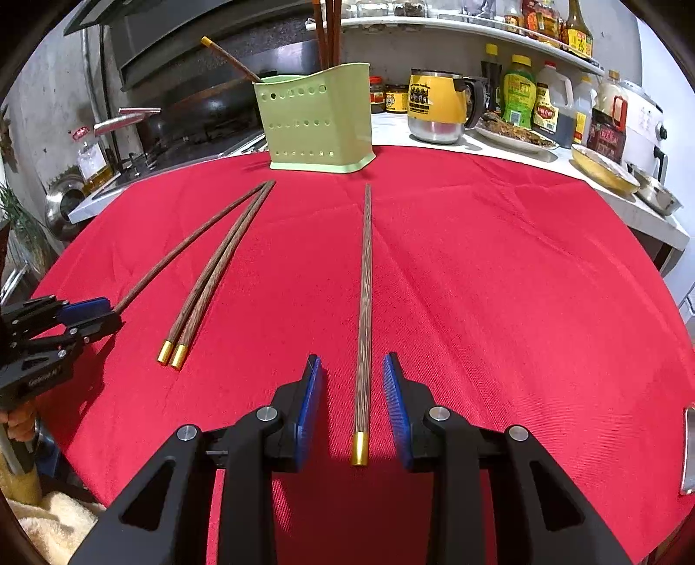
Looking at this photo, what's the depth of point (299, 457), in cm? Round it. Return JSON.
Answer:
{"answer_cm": 7}
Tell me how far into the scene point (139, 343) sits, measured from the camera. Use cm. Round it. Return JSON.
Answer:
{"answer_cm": 15}
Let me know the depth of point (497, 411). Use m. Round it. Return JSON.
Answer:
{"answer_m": 0.11}
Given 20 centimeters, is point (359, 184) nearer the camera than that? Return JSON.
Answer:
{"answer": false}
